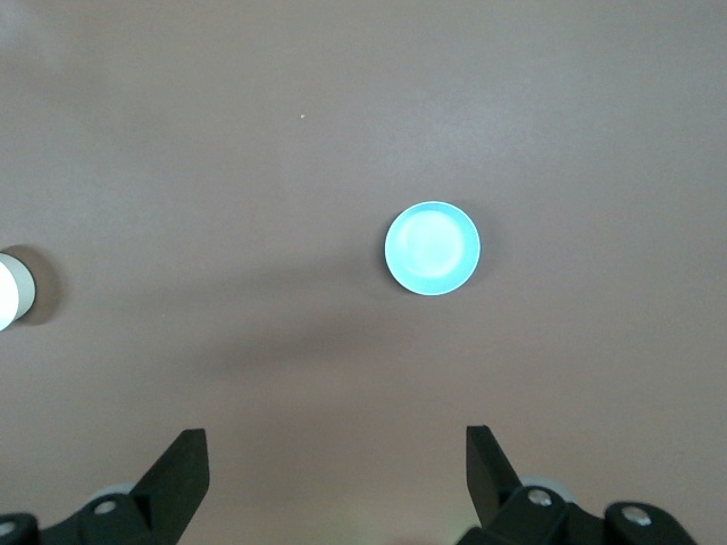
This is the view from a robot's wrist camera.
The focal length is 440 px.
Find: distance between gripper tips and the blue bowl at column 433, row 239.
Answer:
44.6 cm
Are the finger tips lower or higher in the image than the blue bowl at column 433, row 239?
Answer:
lower
